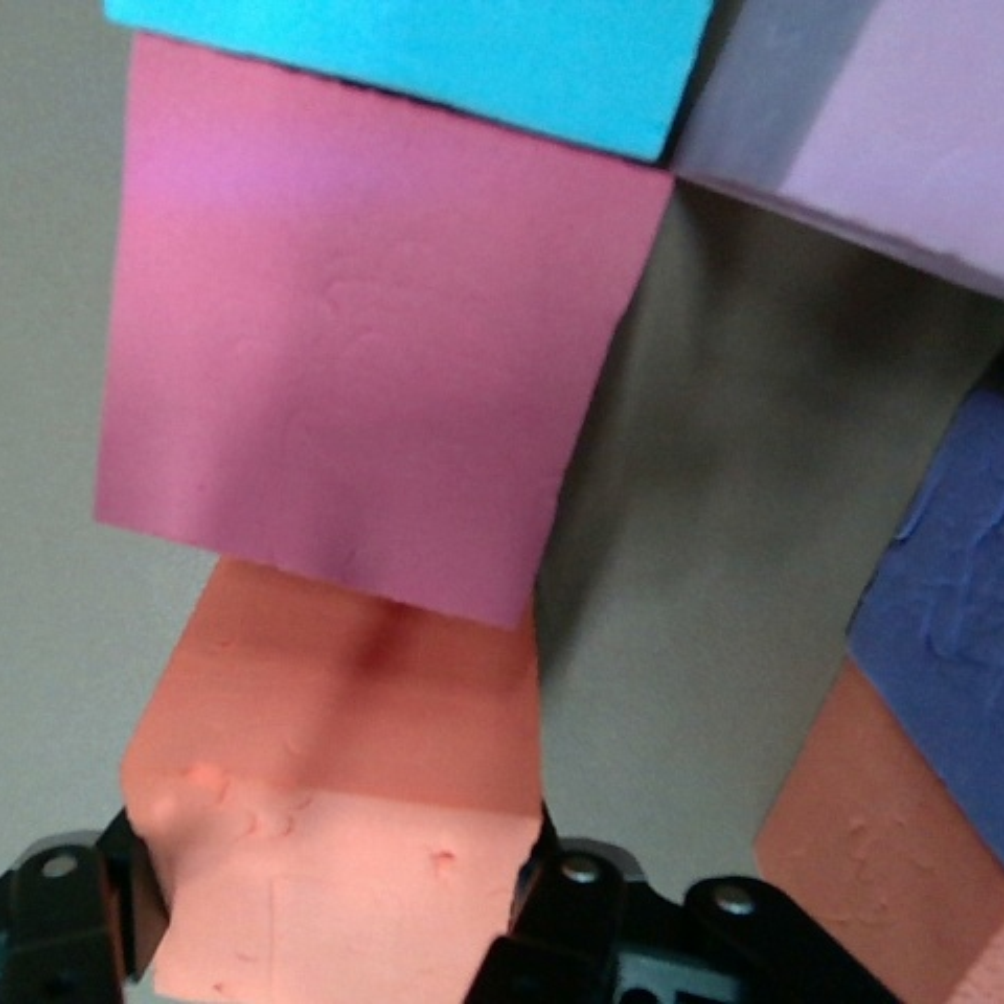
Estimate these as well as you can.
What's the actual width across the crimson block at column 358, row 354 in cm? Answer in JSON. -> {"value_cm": 5.8}
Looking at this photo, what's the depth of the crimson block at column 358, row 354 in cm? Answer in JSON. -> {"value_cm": 9.6}
